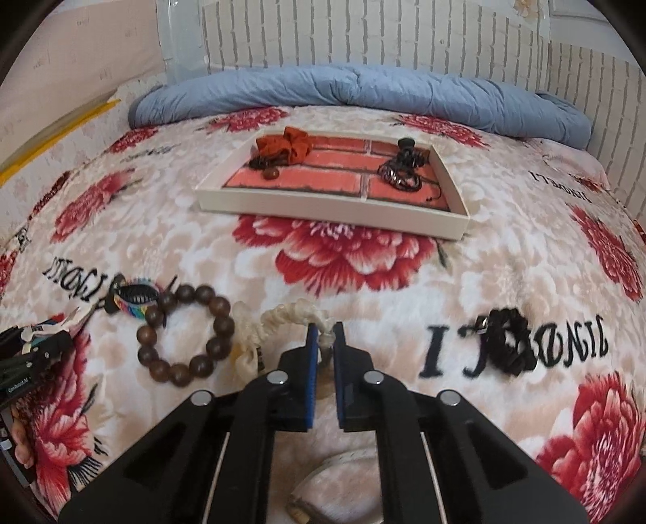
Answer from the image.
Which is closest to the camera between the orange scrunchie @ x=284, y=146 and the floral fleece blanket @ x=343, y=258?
the floral fleece blanket

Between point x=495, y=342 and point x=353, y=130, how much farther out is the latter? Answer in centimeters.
roughly 34 cm

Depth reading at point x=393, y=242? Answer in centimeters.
roughly 26 cm

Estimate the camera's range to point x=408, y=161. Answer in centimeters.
roughly 36 cm

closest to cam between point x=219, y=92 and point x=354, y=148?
point x=354, y=148

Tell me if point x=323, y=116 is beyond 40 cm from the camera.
yes

